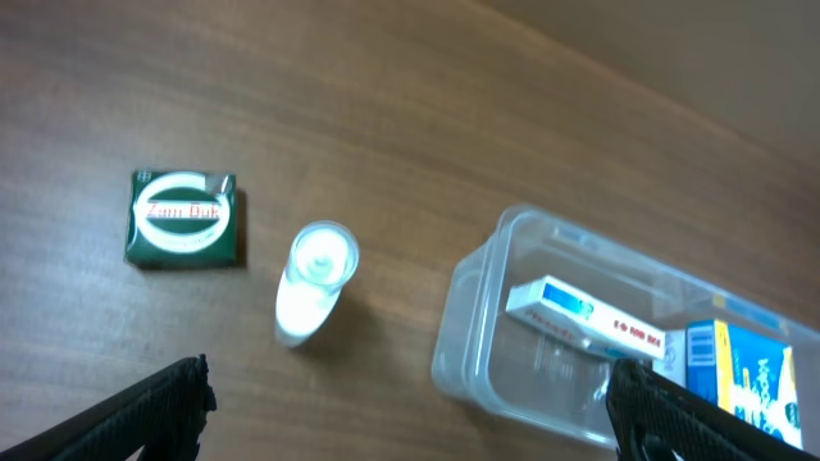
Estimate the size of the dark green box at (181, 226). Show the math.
Physical size ≈ 6.3 cm
Endpoints: (181, 172), (181, 265)
Size in pixels = 265 - 172 = 93 px
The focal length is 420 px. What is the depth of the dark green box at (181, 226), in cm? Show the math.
Distance = focal length × physical size / size in pixels = 420 × 6.3 / 93 = 28.5 cm
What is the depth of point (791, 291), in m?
0.480
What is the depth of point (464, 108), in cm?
41.3
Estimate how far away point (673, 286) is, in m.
0.308
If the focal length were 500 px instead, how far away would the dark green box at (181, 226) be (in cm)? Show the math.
Distance = focal length × physical size / size in pixels = 500 × 6.3 / 93 = 33.9 cm
